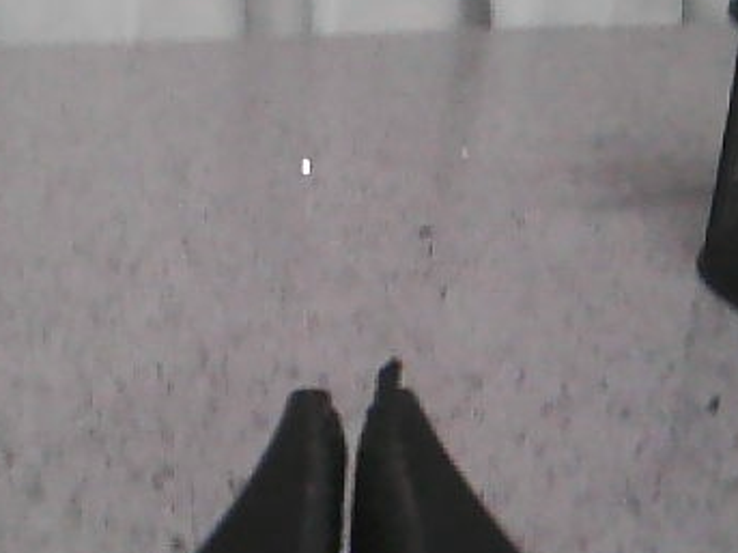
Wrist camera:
Q: Would you say pixel (412, 487) or pixel (693, 270) is farther from the camera? Answer in a sentence.
A: That's pixel (693, 270).
Q: Less than 16 in between the lens and pixel (698, 412)? Return a boolean.
A: True
Q: Looking at this photo, what's the depth of pixel (82, 44)? A rough figure will do. Tell me briefly.
A: Roughly 23 in.
